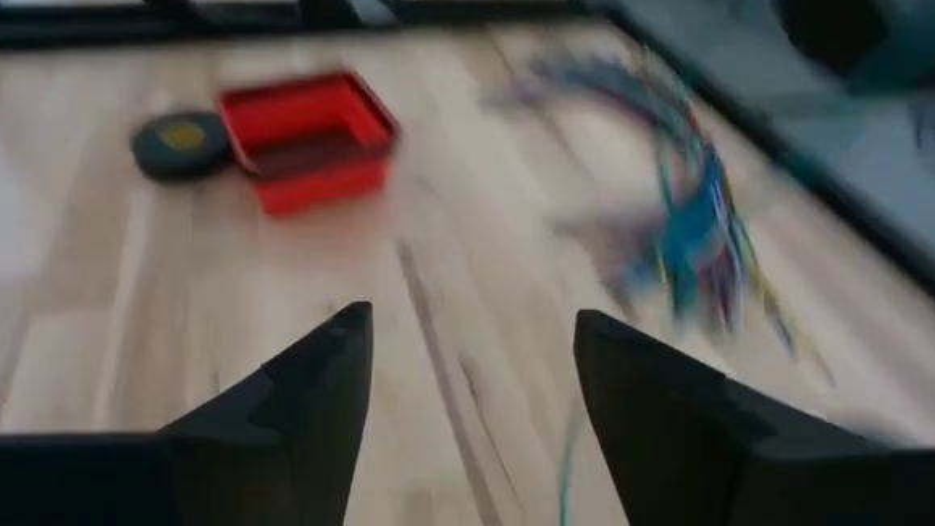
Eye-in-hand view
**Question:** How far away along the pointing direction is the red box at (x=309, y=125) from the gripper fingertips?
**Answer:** About 35.1 centimeters

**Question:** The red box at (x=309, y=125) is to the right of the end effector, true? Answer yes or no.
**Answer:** No

